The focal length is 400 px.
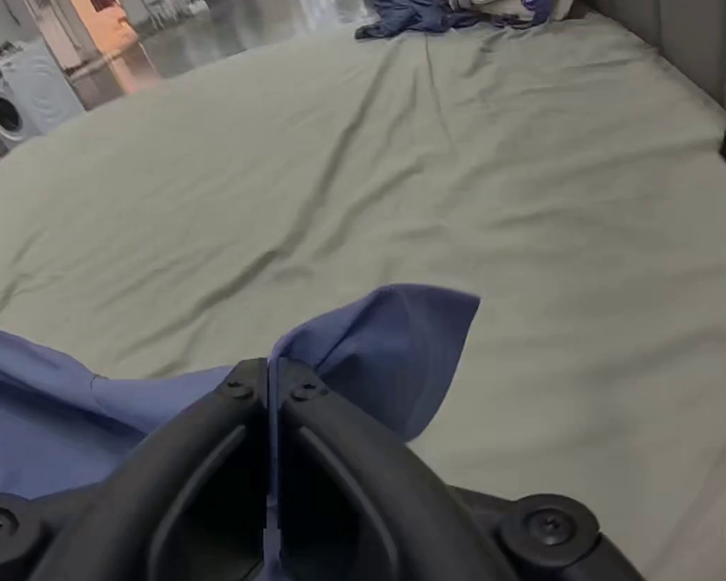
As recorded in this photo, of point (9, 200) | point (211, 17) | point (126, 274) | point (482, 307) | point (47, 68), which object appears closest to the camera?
point (482, 307)

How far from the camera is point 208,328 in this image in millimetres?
342

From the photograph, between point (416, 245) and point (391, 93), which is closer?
point (416, 245)

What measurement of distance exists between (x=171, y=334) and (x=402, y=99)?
0.43 metres

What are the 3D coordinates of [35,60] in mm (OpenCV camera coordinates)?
(-2497, -1696, 1960)

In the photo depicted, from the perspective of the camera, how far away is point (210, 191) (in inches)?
18.99

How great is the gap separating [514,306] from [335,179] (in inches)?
9.62

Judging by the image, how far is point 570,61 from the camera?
0.48 meters

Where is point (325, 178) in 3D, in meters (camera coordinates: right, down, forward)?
(-0.041, -0.126, 0.440)

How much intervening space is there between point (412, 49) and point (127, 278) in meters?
0.60

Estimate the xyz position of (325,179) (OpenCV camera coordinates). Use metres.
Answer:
(-0.041, -0.125, 0.439)

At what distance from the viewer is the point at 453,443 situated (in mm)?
247

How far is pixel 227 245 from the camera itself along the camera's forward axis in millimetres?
406

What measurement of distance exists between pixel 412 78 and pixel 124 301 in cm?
51.2

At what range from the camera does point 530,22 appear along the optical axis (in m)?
0.58

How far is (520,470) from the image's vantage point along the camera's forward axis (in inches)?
8.91

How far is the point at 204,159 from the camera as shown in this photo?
0.55 metres

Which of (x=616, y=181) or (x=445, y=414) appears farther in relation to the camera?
(x=616, y=181)

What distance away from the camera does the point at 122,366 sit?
13.07 inches

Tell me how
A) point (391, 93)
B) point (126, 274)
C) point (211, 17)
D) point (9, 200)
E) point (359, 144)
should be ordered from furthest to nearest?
1. point (211, 17)
2. point (9, 200)
3. point (391, 93)
4. point (359, 144)
5. point (126, 274)

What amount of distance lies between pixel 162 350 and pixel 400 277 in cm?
22.4

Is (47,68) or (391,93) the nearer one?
(391,93)

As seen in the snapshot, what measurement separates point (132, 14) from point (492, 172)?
7.73 meters
